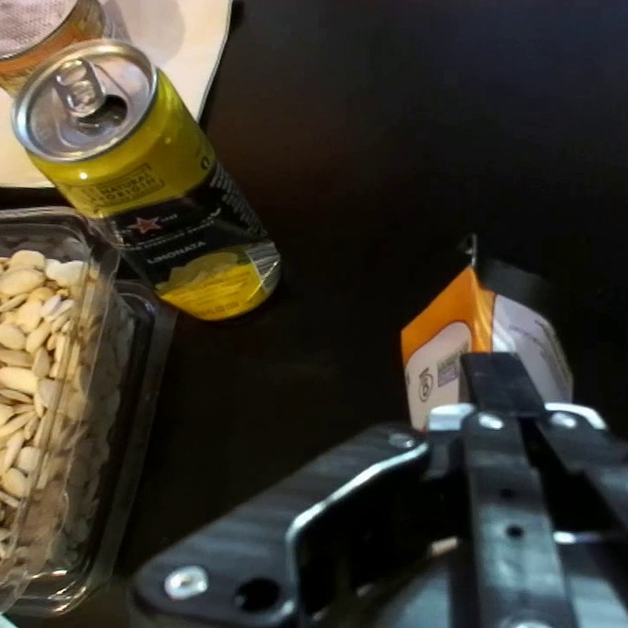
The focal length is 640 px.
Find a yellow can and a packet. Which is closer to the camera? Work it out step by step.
Yellow can: pixel (165, 187), depth ≈ 24.9 cm
Packet: pixel (531, 335), depth ≈ 18.3 cm
Compare the depths: 18.3 < 24.9
Closer: packet
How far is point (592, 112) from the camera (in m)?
0.362
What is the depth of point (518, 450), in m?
0.114
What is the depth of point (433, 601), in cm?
8.4
